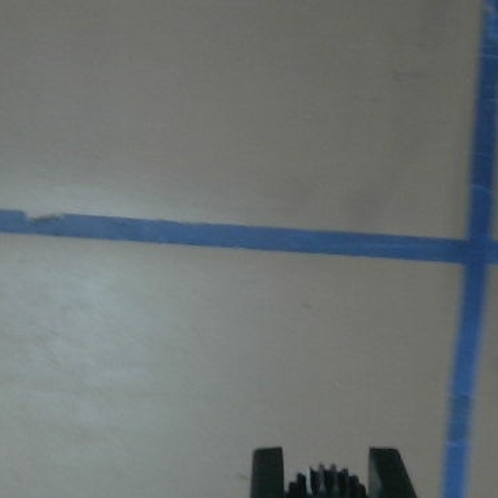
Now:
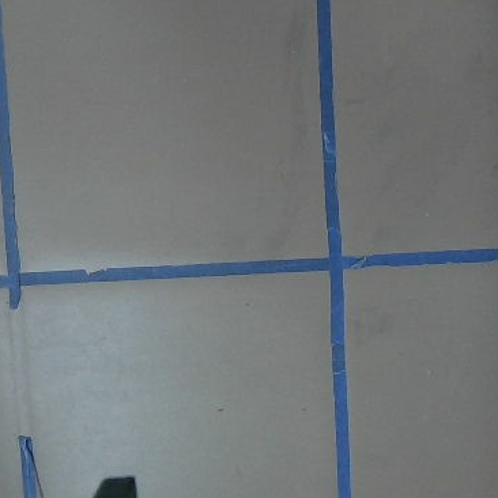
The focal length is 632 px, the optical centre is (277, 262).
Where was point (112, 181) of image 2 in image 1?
[81, 56]
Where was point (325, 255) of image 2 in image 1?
[459, 235]
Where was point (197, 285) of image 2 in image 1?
[220, 262]
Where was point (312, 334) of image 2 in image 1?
[414, 370]
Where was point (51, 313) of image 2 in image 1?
out of view
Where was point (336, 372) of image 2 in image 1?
[447, 439]
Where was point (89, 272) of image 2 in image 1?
[31, 217]
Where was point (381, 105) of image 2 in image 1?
out of view
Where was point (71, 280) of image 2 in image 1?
[0, 230]
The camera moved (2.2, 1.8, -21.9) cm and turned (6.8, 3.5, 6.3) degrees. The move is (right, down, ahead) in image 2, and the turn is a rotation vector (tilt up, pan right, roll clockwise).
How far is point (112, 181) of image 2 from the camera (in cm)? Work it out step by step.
Same point in image 1: (81, 56)
Lens distortion: small
Corrected for the turn = (81, 56) rotated by (-6.8, -3.5, -6.3) degrees = (27, 157)
Shift in x = 27 − 112 = -85 px
Pixels from centre = 27 − 277 = -250 px
Depth = (focal length × move right − pixels from centre × move ahead) ÷ shift = (632 × 2.2 − (-250) × (-21.9)) ÷ (-85) = (1390.4 − 5475) ÷ (-85) = -4084.6 ÷ (-85) = 48.1 cm
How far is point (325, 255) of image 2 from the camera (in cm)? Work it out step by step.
Same point in image 1: (459, 235)
Lens distortion: small
Corrected for the turn = (459, 235) rotated by (-6.8, -3.5, -6.3) degrees = (418, 292)
Shift in x = 418 − 325 = 93 px
Pixels from centre = 418 − 277 = 141 px
Depth = (focal length × move right − pixels from centre × move ahead) ÷ shift = (632 × 2.2 − 141 × (-21.9)) ÷ 93 = (1390.4 − (-3087.9)) ÷ 93 = 4478.3 ÷ 93 = 48.2 cm
